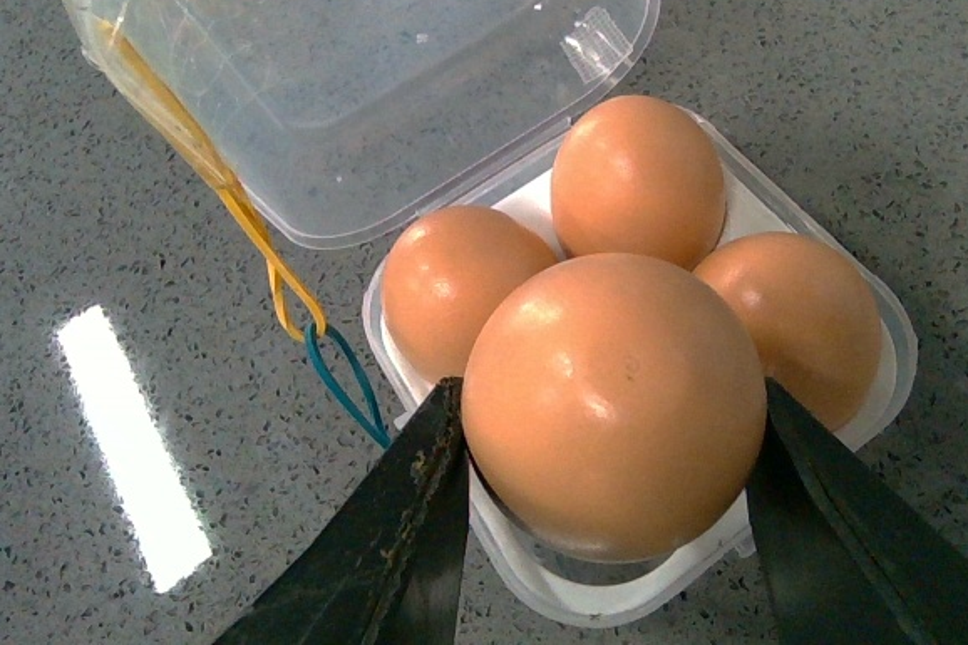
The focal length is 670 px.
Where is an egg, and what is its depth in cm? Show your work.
Pixel: (615, 394)
Edges: (507, 298), (722, 513)
Size in pixels = sqrt((722 - 507)^2 + (513 - 298)^2) = 304 px
True size: about 3.9 cm
Distance from the camera = focal length * true size / size in pixels = 670 * 3.9 / 304 = 8.6 cm
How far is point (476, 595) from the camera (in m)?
0.160
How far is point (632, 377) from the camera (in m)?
0.080
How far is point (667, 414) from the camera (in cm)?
7.9
